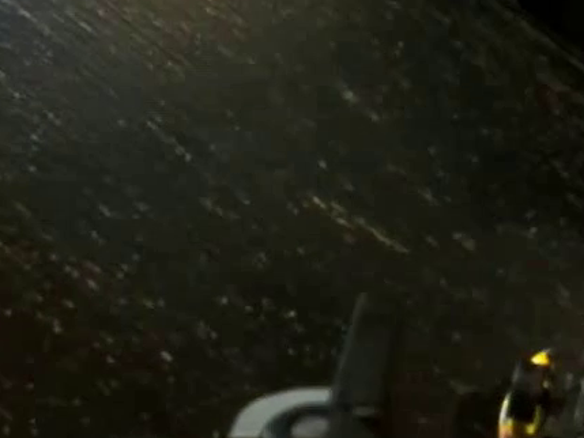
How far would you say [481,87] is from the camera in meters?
0.21

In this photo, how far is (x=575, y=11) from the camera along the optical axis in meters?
0.51

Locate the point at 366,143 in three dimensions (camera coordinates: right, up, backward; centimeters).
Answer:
(1.5, 1.5, -20.4)

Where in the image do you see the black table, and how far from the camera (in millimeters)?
(21, 125), 211 millimeters

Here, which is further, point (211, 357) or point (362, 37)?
point (362, 37)

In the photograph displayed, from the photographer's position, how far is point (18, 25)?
220 mm

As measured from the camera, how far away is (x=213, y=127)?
20.8 cm

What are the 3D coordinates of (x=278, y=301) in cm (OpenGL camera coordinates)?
(-0.2, -1.6, -19.4)

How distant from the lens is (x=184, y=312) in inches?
7.66

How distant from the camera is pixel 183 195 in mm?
203

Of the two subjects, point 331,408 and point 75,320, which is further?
point 75,320

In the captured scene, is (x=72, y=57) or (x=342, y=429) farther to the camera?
(x=72, y=57)

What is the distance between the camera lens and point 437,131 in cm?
20.3

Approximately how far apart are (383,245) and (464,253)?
1.6cm

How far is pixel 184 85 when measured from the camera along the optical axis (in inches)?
8.33

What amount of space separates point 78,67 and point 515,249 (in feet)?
0.32

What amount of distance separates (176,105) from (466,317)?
73 mm

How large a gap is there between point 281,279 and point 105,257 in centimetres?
3.3
